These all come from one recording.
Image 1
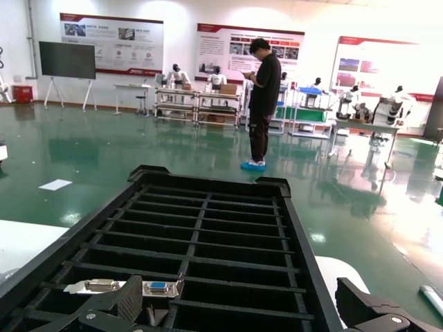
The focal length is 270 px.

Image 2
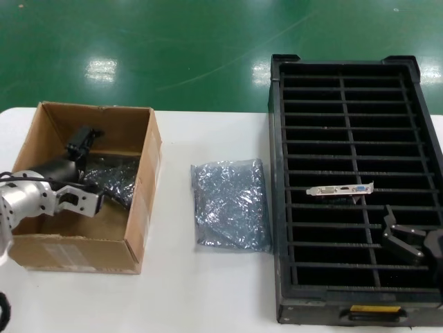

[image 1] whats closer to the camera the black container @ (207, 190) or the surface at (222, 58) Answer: the black container @ (207, 190)
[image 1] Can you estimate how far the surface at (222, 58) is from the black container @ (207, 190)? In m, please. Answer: ~6.27 metres
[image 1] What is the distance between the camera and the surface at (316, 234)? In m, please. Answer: ~2.21 metres
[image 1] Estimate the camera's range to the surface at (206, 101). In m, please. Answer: ~6.15 metres
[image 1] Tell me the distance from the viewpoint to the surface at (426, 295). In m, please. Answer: ~1.59 metres
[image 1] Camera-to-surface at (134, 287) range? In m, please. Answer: ~0.14 metres
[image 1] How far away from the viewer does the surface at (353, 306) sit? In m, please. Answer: ~0.13 metres
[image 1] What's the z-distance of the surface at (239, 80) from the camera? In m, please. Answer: ~6.43 metres
